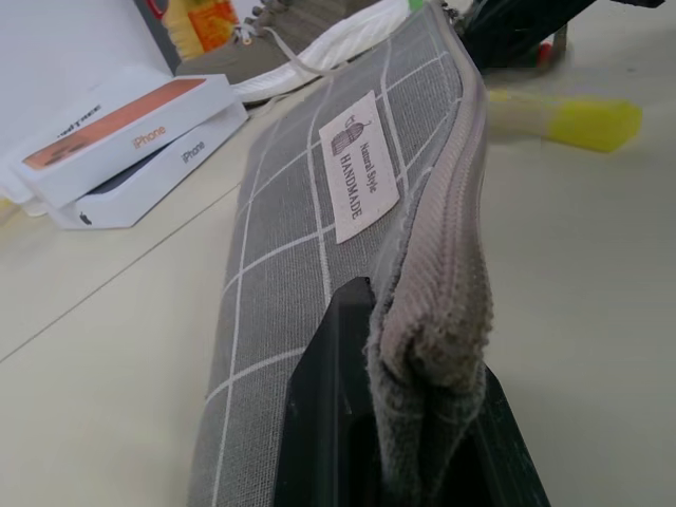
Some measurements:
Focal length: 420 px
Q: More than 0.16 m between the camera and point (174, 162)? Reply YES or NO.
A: YES
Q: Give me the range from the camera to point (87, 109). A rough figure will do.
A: 42 cm
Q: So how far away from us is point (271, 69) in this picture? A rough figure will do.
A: 43 cm
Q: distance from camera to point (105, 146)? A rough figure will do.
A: 32 cm
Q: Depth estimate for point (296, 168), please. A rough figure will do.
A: 16 cm
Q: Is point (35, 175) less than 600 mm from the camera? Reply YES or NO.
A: YES
